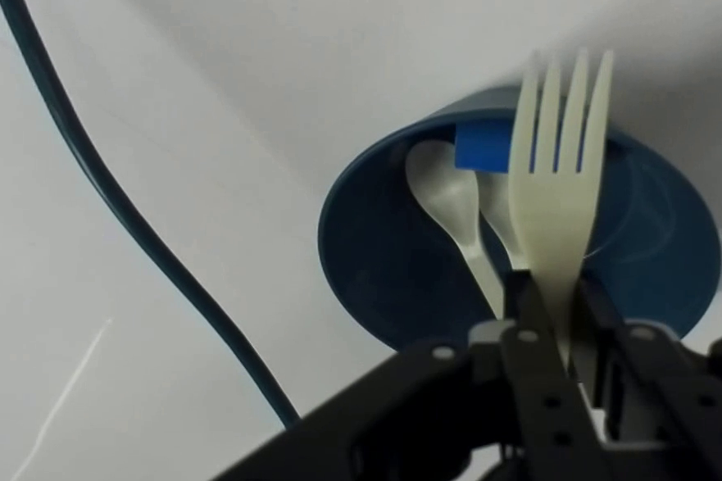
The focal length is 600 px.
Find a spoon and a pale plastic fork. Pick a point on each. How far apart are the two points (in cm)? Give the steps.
Spoon: at (444, 185), depth ≈ 29.2 cm
Pale plastic fork: at (553, 174), depth ≈ 16.5 cm
Difference in the image plane ≈ 3.1 cm
Depth difference = 29.2 − 16.5 = 12.7 cm
Straight-line distance = √(difference in the image plane² + depth difference²) = √(3.1² + 12.7²) = 13.1 cm
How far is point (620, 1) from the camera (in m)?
0.236
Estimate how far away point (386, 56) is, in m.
0.268
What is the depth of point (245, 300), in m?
0.421
